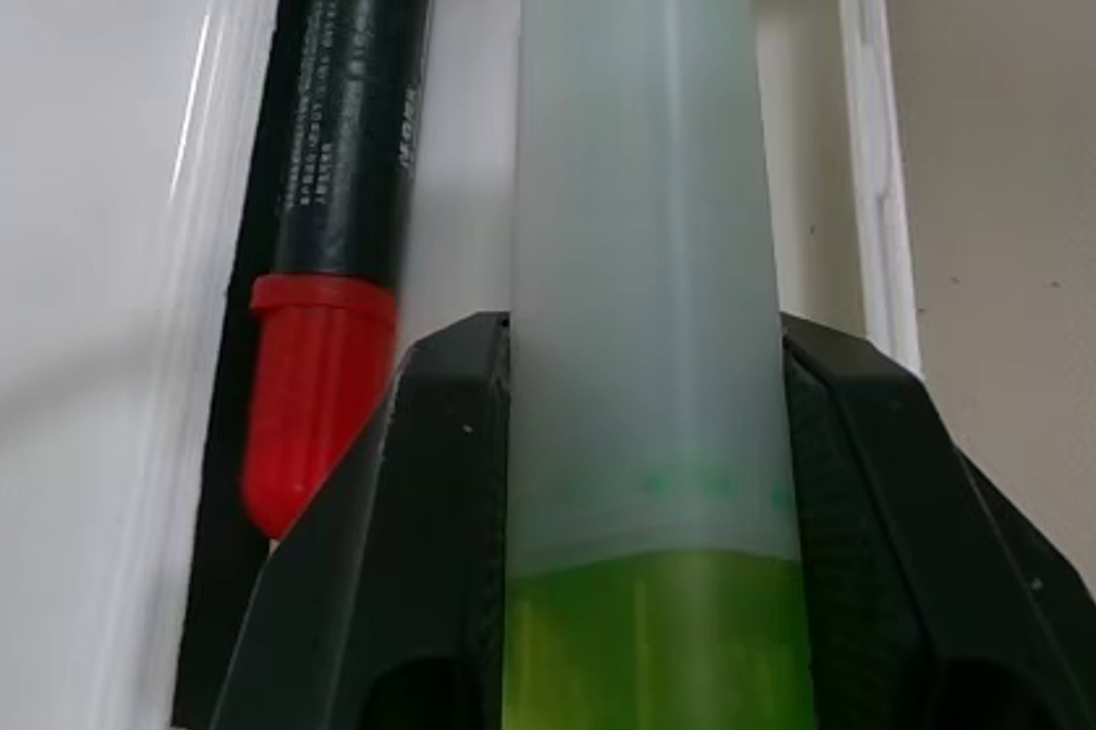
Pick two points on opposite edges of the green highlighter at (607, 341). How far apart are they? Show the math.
Physical span ~ 2.3 cm
Edge pixels: (511, 341), (780, 341)
Span in pixels = 780 - 511 = 269 px
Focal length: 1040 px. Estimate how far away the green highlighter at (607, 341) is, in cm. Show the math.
Distance from the camera = focal length * physical span / span in pixels = 1040 * 2.3 / 269 = 8.9 cm
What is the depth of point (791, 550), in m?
0.07
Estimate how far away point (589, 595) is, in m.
0.08
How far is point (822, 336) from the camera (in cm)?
8.7
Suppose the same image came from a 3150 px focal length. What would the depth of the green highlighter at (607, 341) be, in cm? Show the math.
Distance from the camera = focal length * physical span / span in pixels = 3150 * 2.3 / 269 = 26.9 cm
